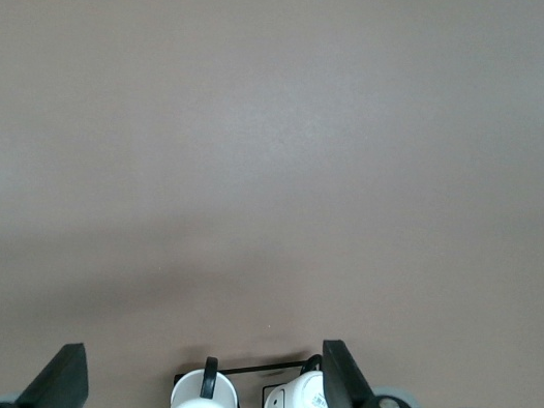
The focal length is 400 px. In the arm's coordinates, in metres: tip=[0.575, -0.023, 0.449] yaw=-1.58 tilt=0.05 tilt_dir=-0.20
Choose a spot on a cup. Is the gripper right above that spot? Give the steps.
Cup: pixel (203, 400)
Where the gripper would land: (219, 221)
Gap right in the image ≈ -0.021 m
Gap up in the image ≈ -0.201 m
Image right, in the arm's axes = (cos(yaw), sin(yaw)) = (cos(-1.58), sin(-1.58)) = (-0.009, -1.000)
Image up, in the arm's axes = (-sin(yaw), cos(yaw)) = (1.000, -0.009)
Move = gap right * image right + gap up * image up = -0.021 * (-0.009, -1.000) + (-0.201) * (1.000, -0.009) = (-0.201, 0.023) m
New position = tip + move = (0.575, -0.023) + (-0.201, 0.023) = (0.374, 0.000) m
Distance to move = sqrt((-0.201)^2 + 0.023^2) = 0.202 m
Lined up (within 0.02 m)? 0.202 >= 0.02, so no
